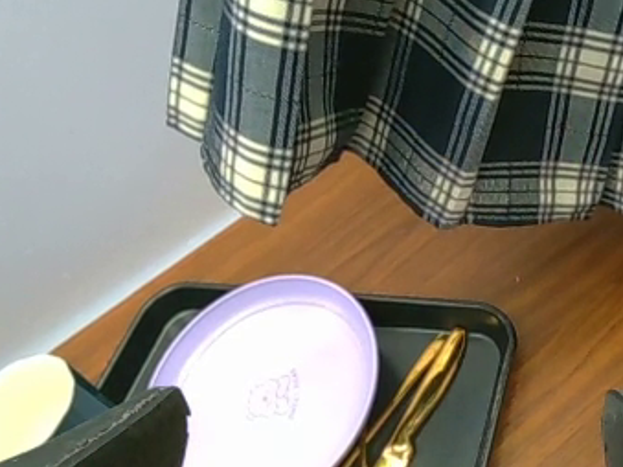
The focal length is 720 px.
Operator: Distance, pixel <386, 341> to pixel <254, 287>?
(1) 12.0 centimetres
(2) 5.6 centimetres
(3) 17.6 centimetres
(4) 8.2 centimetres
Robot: (1) 12.0 centimetres
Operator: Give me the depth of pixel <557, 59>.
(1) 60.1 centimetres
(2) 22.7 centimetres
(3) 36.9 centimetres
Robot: (3) 36.9 centimetres
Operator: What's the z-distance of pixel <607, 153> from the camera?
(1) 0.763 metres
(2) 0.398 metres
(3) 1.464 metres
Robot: (2) 0.398 metres
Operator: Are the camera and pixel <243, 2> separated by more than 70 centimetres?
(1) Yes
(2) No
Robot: (2) No
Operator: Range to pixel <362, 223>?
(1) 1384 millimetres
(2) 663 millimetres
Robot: (2) 663 millimetres
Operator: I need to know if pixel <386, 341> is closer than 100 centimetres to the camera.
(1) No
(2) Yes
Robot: (2) Yes
